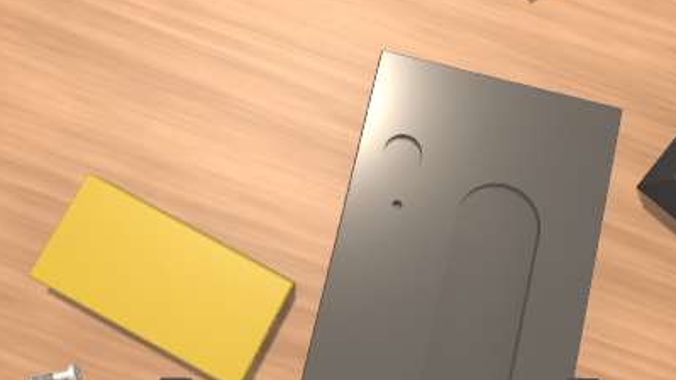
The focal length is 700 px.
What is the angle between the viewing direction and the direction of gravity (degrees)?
approximately 6°
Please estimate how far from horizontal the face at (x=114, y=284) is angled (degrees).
approximately 0°
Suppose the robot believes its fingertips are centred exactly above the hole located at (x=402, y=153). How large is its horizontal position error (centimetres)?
approximately 9 centimetres
